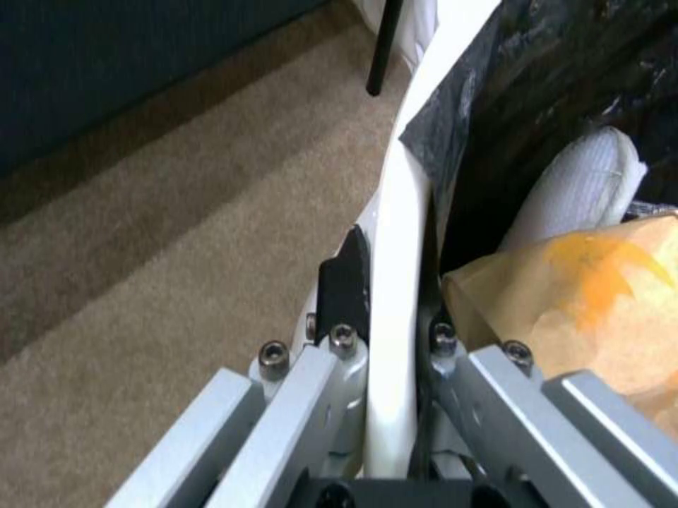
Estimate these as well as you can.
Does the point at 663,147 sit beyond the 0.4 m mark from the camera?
no
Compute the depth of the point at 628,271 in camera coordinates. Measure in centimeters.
13.0 cm
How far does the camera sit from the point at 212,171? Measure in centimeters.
50.5 cm
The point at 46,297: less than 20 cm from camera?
no
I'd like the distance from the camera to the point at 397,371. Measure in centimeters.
8.6 cm
